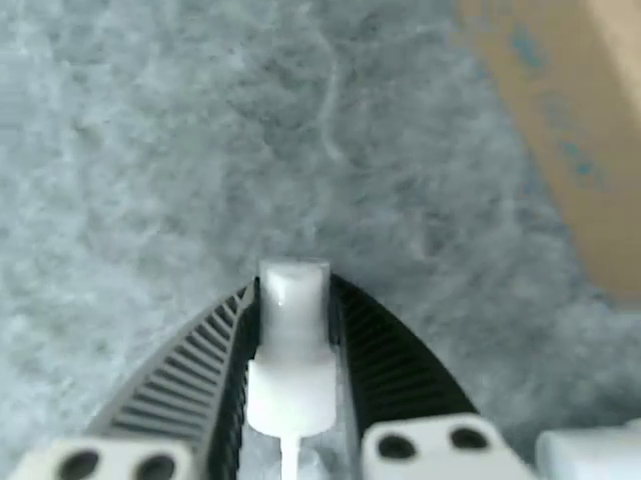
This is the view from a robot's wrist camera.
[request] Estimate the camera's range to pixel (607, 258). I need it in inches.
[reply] 4.0 inches
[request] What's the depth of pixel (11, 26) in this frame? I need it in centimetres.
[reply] 12.9 centimetres
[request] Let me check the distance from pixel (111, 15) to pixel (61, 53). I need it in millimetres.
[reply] 19 millimetres
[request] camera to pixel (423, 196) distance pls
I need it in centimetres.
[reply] 12.4 centimetres
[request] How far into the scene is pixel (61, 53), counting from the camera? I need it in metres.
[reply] 0.128 metres
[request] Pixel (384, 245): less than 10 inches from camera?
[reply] yes
